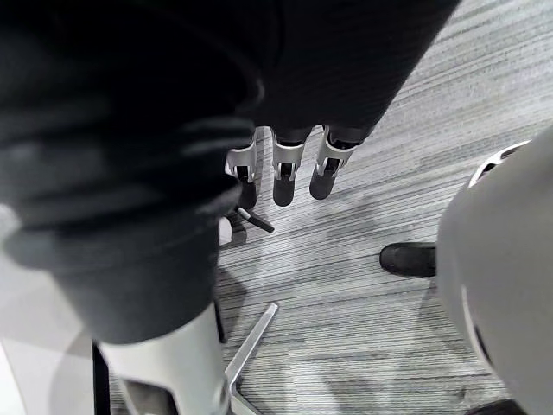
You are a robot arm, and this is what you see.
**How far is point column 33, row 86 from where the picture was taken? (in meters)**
0.037 meters

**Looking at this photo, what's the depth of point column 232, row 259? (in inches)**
27.3 inches

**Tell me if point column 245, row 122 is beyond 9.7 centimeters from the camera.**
no

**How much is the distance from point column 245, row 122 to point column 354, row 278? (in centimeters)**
54.7 centimeters

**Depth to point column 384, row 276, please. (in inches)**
20.7 inches

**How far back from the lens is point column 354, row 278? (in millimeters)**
550 millimeters

